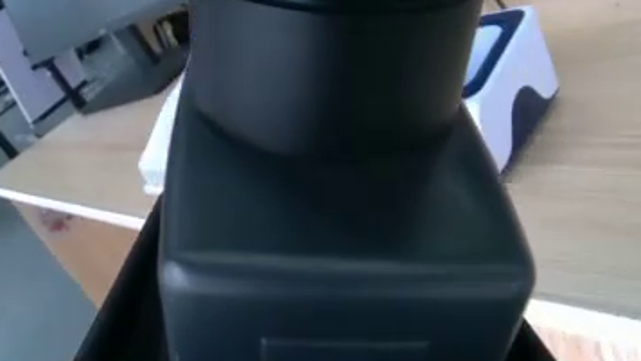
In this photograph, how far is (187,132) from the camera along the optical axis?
71mm

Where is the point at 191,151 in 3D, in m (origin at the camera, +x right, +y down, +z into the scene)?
(-0.015, -0.003, 0.068)

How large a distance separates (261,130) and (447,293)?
1.06 inches

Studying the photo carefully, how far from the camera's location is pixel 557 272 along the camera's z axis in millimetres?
320

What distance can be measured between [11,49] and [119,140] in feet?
2.27

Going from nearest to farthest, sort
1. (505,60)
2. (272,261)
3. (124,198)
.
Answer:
(272,261)
(505,60)
(124,198)

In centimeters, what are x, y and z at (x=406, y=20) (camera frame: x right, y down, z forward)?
(0.8, -1.6, 6.2)

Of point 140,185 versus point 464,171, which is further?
point 140,185

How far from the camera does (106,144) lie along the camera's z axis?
3.051ft

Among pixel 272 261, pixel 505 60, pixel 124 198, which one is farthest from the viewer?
pixel 124 198

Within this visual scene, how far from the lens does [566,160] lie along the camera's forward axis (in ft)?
1.27

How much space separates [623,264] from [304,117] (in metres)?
0.28

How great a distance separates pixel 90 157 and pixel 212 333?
36.40 inches

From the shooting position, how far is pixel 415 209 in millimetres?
64

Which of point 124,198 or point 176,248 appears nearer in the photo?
point 176,248

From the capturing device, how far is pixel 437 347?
0.203ft

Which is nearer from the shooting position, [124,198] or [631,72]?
[631,72]

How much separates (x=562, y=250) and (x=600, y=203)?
0.04 m

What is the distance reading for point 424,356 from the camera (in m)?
0.06

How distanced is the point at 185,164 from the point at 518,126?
0.37 meters

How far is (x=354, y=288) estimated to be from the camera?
5.7 cm

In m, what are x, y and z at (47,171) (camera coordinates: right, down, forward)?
(-0.461, -0.015, 0.961)

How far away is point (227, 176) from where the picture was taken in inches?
2.55
